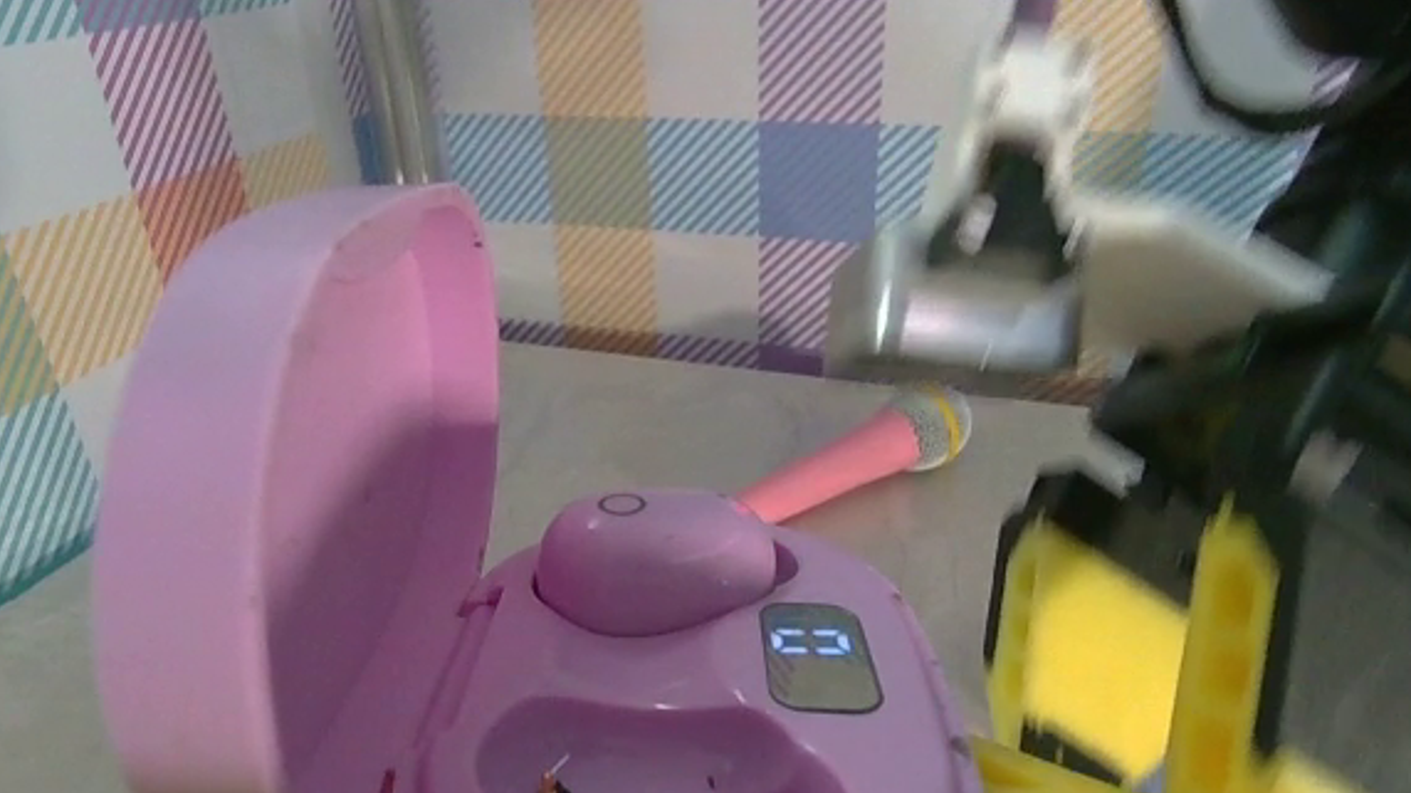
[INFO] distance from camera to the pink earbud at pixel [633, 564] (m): 0.078
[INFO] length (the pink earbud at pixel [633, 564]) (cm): 2.0
